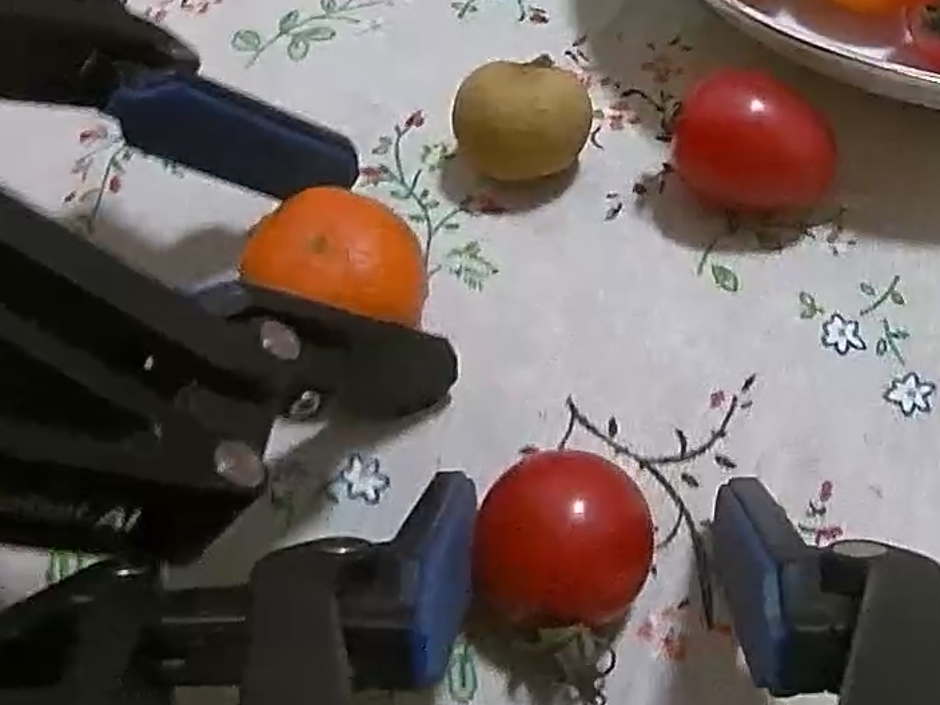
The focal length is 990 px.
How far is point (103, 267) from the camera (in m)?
0.12
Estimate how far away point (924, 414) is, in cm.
18.2
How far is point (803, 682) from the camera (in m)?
0.10
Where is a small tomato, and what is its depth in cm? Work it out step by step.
Pixel: (564, 538)
Edges: (562, 627), (568, 449)
Span in pixels = sqrt((568 - 562)^2 + (627 - 449)^2) = 178 px
True span: about 2.7 cm
Depth = focal length * true span / span in pixels = 990 * 2.7 / 178 = 15.0 cm
